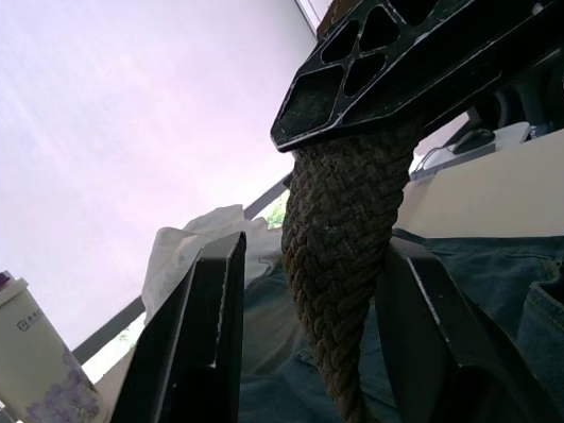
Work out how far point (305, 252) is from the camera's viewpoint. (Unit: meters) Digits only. 0.094
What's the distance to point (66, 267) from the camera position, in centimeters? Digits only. 76.1
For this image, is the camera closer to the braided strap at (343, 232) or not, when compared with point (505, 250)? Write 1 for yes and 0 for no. 1
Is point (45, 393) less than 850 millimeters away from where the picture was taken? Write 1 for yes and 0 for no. 1
